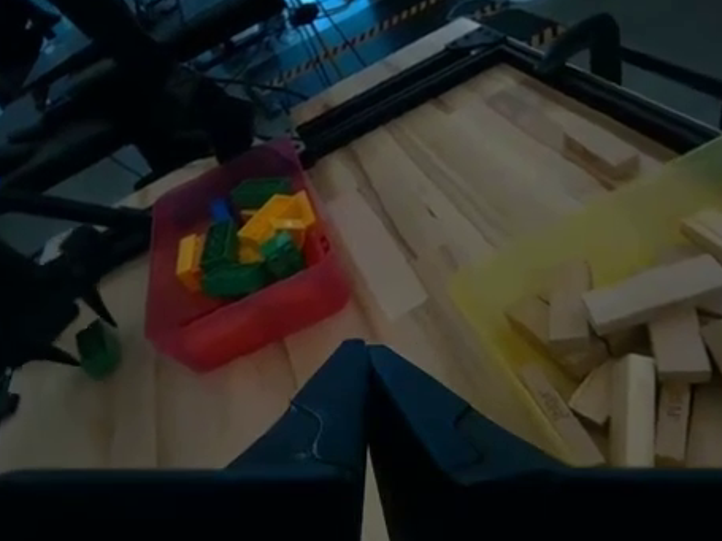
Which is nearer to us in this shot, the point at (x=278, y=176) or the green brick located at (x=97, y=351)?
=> The green brick located at (x=97, y=351) is closest.
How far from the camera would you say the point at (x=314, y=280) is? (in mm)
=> I'd say 443 millimetres.
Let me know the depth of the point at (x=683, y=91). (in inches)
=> The camera is 73.2 inches from the point at (x=683, y=91).
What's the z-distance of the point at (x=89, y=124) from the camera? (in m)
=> It's roughly 0.938 metres from the lens.
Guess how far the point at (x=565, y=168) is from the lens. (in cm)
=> Close to 50.4 centimetres.
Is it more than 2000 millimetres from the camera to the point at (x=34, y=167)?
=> nope
